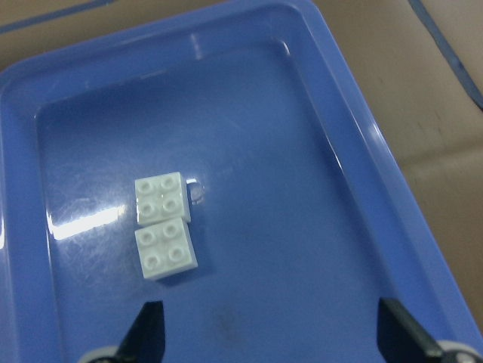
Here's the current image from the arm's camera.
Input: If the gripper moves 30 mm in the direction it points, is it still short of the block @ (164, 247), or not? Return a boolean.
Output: True
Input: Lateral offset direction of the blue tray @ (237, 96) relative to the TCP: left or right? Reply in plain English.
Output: Left.
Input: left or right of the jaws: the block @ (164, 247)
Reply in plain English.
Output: My answer: left.
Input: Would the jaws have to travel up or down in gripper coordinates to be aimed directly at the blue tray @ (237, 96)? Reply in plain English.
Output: Move the gripper up.
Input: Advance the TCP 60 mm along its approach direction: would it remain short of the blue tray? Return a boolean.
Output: True
